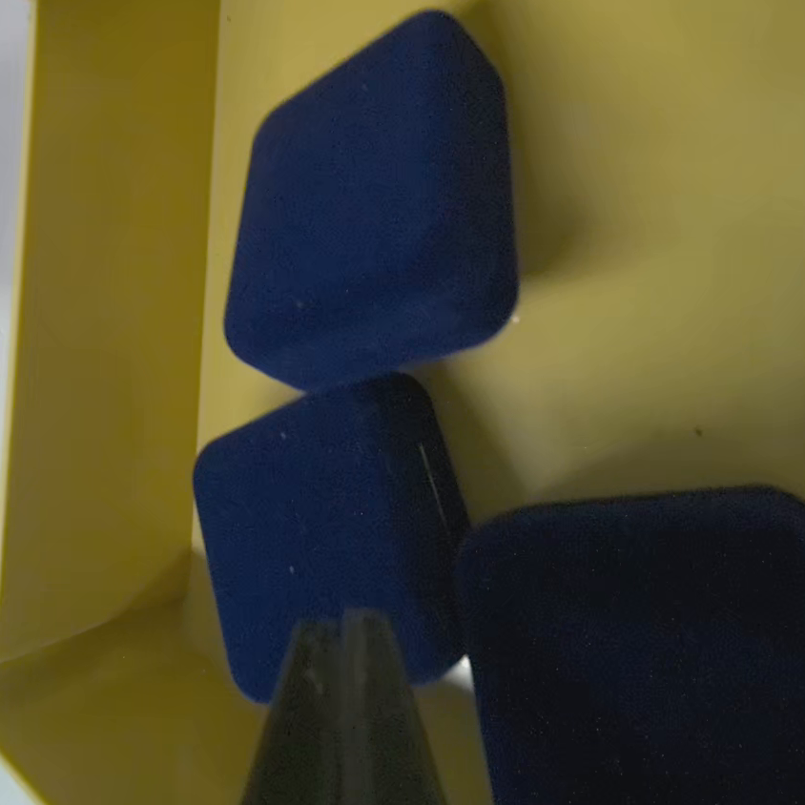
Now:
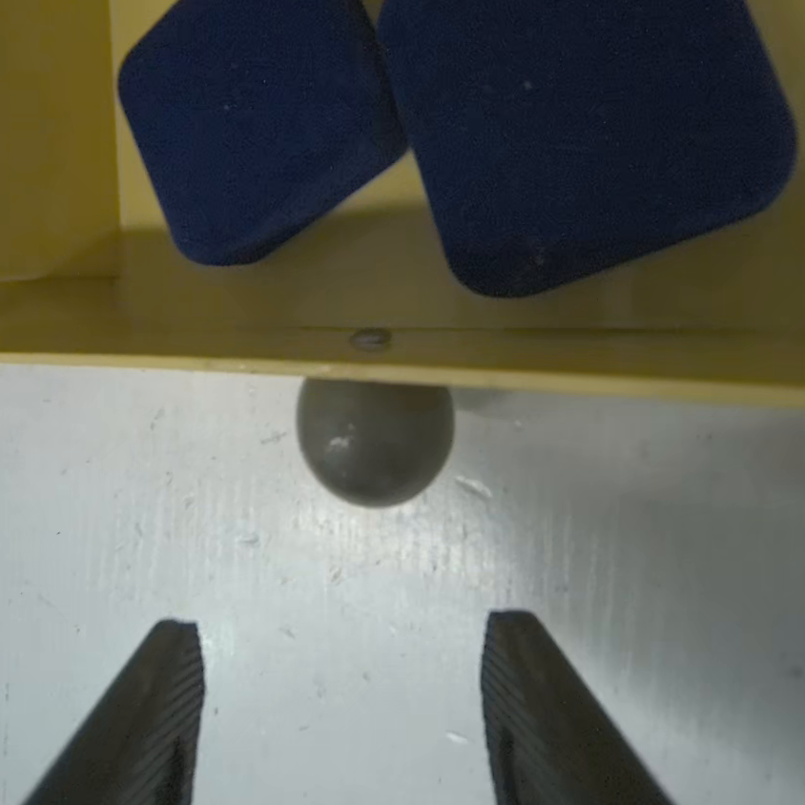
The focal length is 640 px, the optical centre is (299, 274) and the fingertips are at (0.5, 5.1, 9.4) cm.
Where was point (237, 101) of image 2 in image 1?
[301, 569]
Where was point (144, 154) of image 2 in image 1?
[209, 558]
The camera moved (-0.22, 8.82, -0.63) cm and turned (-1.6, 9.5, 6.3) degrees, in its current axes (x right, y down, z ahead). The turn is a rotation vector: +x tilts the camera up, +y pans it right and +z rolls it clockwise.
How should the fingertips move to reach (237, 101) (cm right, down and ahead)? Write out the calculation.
In image 1: (301, 569)
Lens distortion: small
Corrected for the turn = (301, 569) rotated by (1.6, -9.5, -6.3) degrees = (226, 554)
Disparity in y = 554 - 101 = 453 px
Pixels from centre = 554 - 274 = 280 px
Depth = (focal length * move down - pixels from centre * move ahead) / disparity = (640 * 8.82 - 280 * (-0.63)) / 453 = (5644.8 - (-176.4)) / 453 = 5821.2 / 453 = 12.9 cm
Right of the camera ~ -1.3 cm
Down from the camera ~ -3.2 cm
Offset = (right, down, depth) - fingertips = (-1.3, -3.2, 12.9) - (0.5, 5.1, 9.4) = (-1.8, -8.3, 3.5) cm
Would closing now pinch that exact spot? no
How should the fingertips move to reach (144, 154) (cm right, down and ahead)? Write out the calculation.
In image 1: (209, 558)
Lens distortion: small
Corrected for the turn = (209, 558) rotated by (1.6, -9.5, -6.3) degrees = (131, 560)
Disparity in y = 560 - 154 = 406 px
Pixels from centre = 560 - 274 = 286 px
Depth = (focal length * move down - pixels from centre * move ahead) / disparity = (640 * 8.82 - 286 * (-0.63)) / 406 = (5644.8 - (-180.18)) / 406 = 5824.98 / 406 = 14.3 cm
Right of the camera ~ -3.5 cm
Down from the camera ~ -2.5 cm
Offset = (right, down, depth) - fingertips = (-3.5, -2.5, 14.3) - (0.5, 5.1, 9.4) = (-4.0, -7.6, 4.9) cm
Would closing now pinch that exact spot? no
